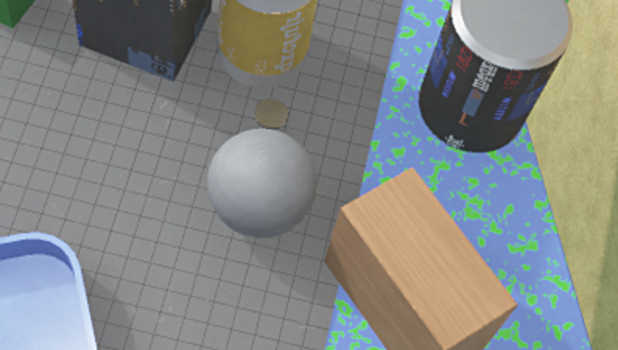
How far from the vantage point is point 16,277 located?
65.7 cm

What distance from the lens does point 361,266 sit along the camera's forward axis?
24.85 inches

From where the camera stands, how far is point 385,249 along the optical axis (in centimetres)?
60.7

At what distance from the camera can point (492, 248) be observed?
705 millimetres

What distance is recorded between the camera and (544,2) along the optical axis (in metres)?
0.661

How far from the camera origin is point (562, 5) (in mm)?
662
